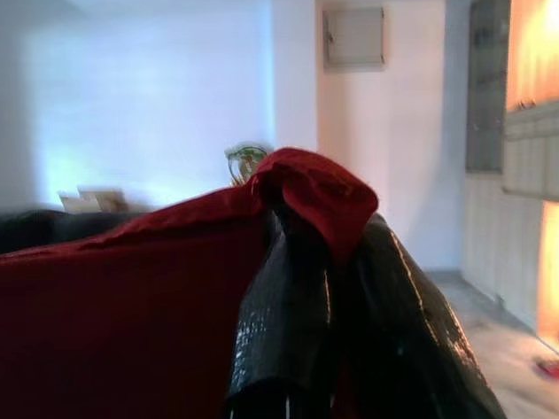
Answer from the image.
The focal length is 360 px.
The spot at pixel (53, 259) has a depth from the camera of 10.5 cm.
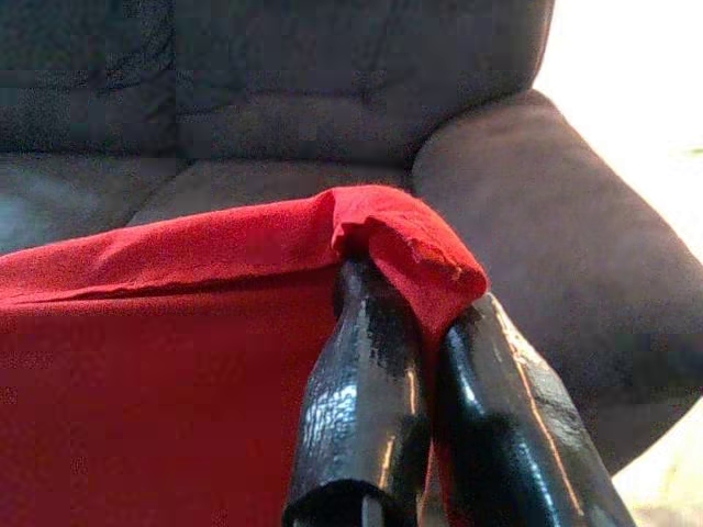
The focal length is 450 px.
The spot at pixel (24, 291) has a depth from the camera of 11.1 cm.
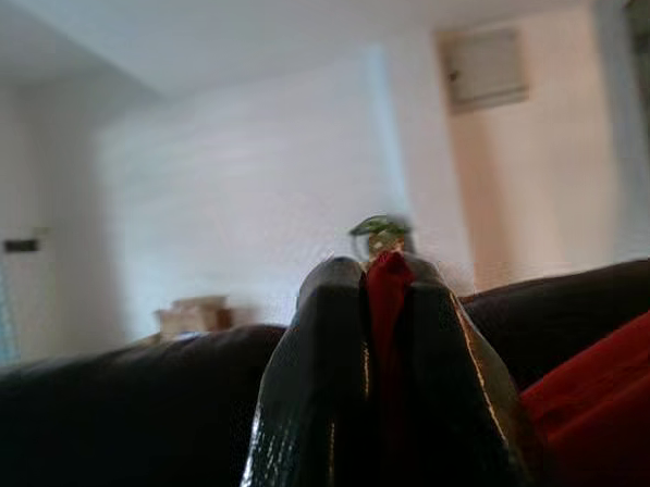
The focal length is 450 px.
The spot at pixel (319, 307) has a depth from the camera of 6.7 cm.
